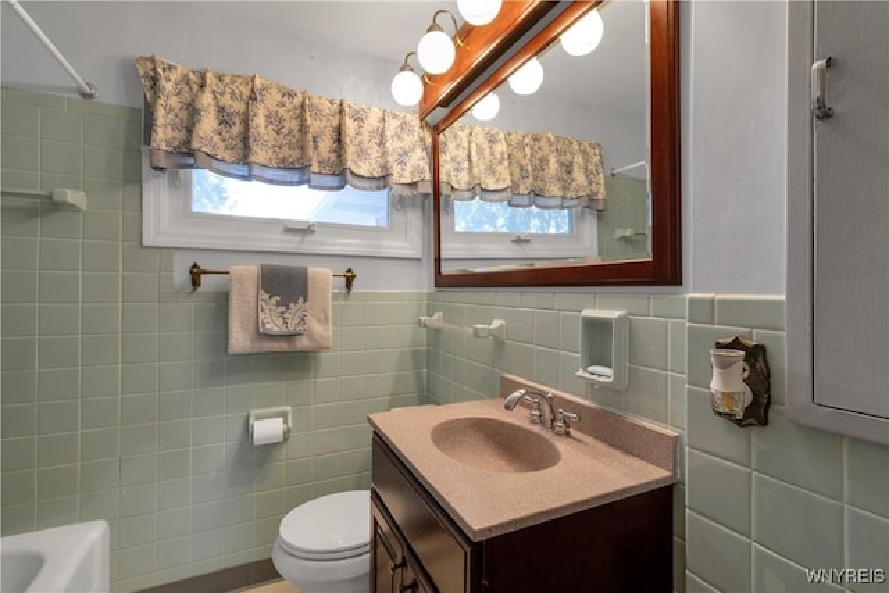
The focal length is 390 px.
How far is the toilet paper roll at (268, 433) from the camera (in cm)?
158.8
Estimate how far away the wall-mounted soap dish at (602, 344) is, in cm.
96.8
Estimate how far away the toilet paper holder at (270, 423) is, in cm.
166.4
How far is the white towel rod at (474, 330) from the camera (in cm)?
136.9
